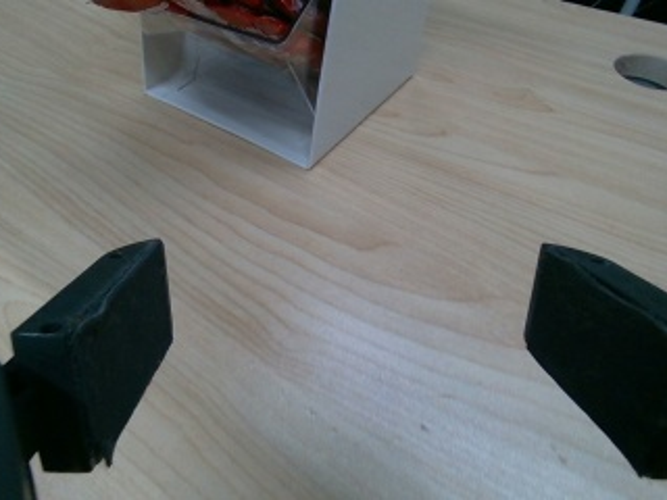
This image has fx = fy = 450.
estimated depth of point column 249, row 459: 15.6 cm
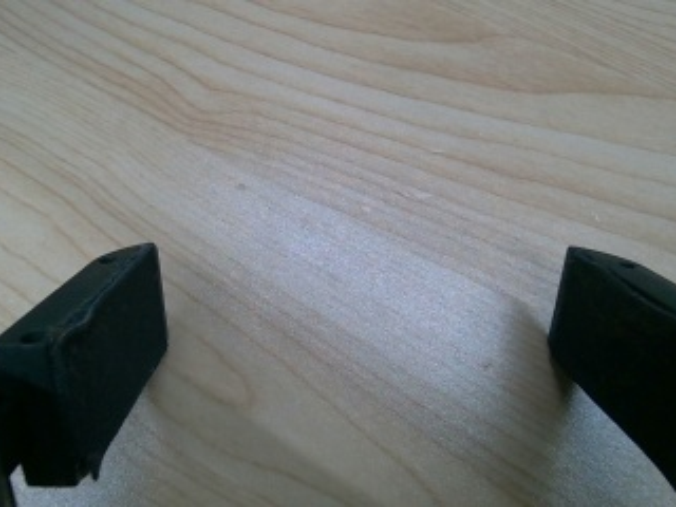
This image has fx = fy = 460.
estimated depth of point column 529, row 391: 9.7 cm
